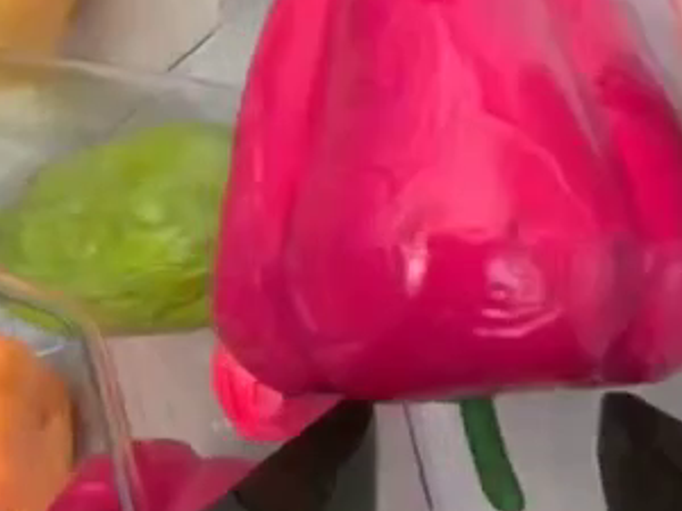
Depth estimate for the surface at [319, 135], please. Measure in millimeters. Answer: 103 mm
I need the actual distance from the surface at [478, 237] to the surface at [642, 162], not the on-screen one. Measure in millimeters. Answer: 27 mm
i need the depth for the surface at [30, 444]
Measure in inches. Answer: 10.2 in
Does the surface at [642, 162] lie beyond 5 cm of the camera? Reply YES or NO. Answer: YES
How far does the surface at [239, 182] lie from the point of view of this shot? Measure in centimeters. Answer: 11.1 cm
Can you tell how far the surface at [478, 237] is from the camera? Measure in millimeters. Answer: 85 mm
